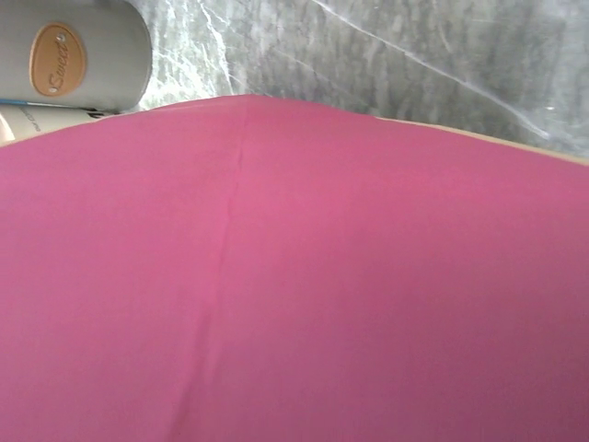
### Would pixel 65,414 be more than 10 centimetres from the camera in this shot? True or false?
False.

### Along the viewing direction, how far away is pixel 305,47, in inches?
10.5 inches.

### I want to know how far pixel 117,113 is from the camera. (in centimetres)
38.0 centimetres.

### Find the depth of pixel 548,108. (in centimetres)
20.3 centimetres.

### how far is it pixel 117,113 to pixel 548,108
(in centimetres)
38.0 centimetres.

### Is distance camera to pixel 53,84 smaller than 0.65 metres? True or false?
True.

